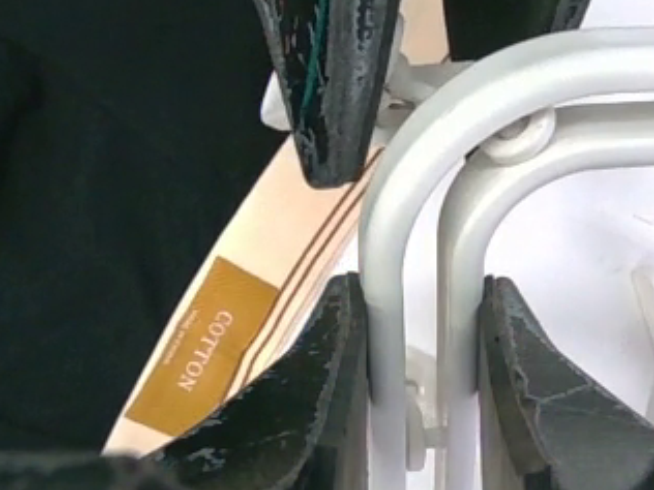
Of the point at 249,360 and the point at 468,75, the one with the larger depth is the point at 249,360.
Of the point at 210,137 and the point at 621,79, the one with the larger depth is the point at 210,137.
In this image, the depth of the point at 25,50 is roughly 10.7 inches.
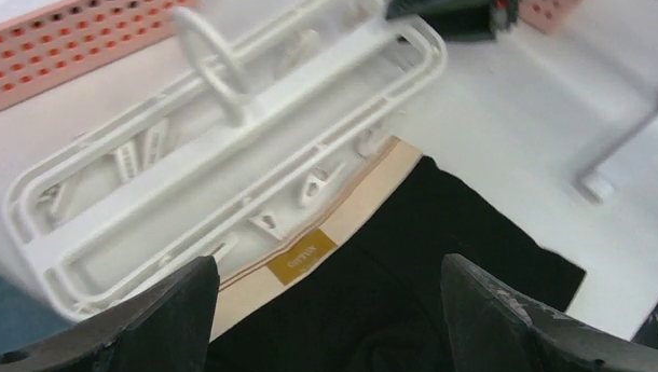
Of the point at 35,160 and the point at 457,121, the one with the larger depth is the point at 457,121.
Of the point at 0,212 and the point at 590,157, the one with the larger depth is the point at 590,157.
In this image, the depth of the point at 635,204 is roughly 17.1 inches.
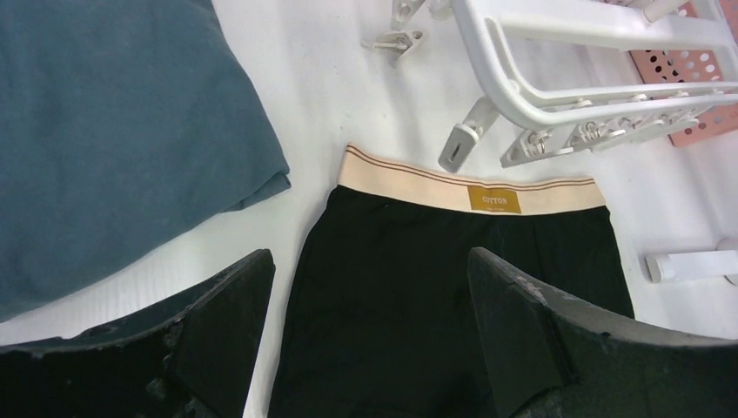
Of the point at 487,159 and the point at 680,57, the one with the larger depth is the point at 680,57.
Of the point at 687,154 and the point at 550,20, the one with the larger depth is the point at 687,154.
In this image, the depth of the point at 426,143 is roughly 13.3 inches.
